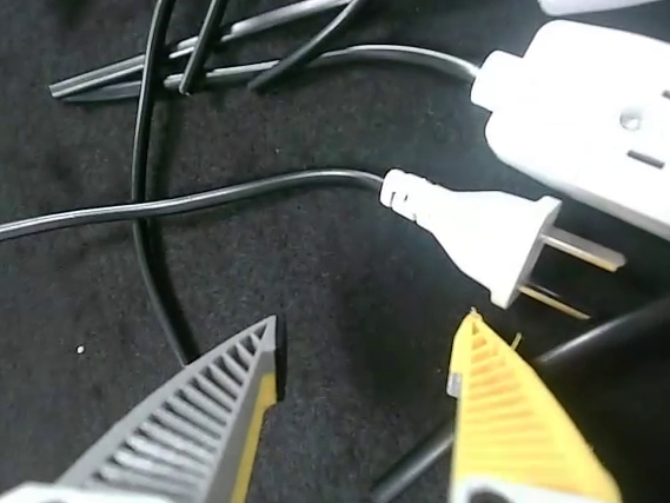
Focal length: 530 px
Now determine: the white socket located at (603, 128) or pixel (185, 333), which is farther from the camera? pixel (185, 333)
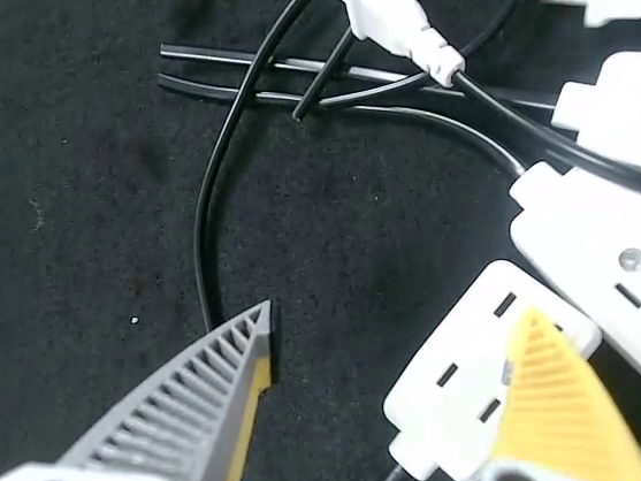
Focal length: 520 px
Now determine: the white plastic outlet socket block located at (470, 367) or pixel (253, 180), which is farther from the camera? pixel (253, 180)
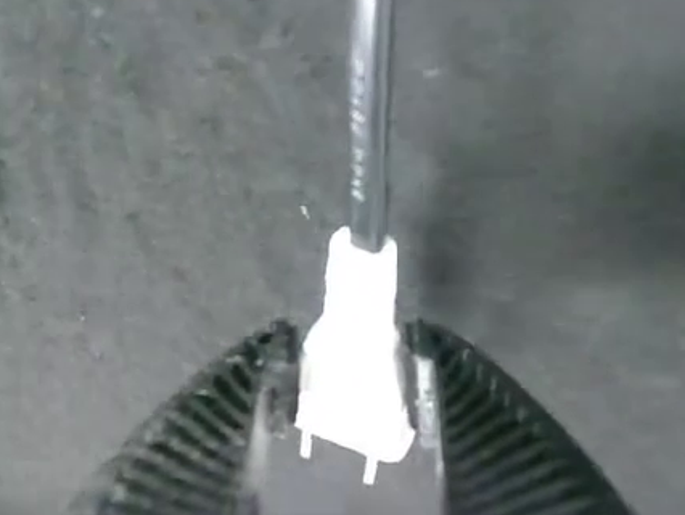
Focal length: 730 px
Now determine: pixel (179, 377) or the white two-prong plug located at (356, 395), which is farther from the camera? pixel (179, 377)
